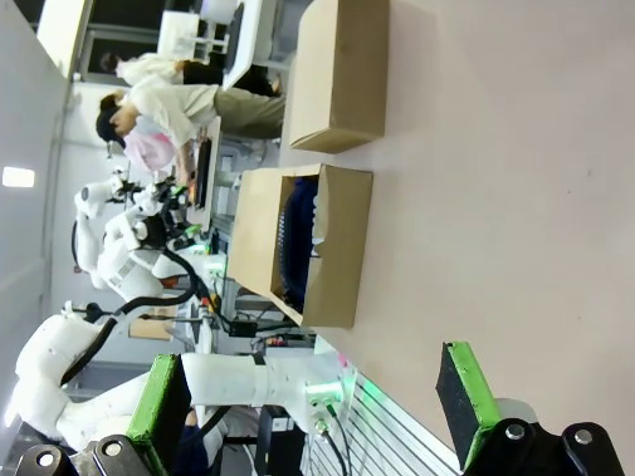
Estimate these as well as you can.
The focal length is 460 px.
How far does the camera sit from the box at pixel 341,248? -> roughly 0.67 m
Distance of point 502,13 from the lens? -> roughly 0.42 m
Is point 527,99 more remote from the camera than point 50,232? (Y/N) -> N
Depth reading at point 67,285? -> roughly 5.16 m
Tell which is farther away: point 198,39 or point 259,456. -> point 198,39
